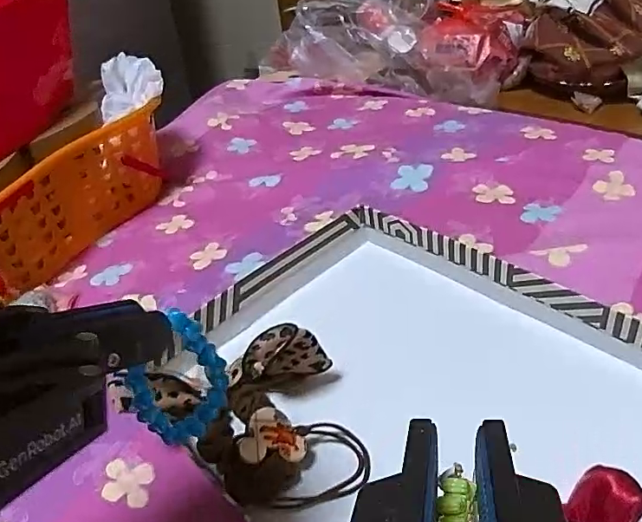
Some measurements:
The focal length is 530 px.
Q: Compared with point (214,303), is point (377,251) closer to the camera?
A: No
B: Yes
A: A
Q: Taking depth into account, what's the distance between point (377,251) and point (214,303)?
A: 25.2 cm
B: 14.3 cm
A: B
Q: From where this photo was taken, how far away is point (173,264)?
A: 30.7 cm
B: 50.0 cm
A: B
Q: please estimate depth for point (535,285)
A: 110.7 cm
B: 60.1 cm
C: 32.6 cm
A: C
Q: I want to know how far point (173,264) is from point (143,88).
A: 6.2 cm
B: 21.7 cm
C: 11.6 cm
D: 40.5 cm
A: B
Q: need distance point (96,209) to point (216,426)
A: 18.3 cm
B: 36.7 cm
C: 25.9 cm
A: B
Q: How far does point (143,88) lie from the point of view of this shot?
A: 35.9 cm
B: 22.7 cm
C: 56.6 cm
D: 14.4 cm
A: C
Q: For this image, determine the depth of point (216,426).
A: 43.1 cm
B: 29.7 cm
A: B
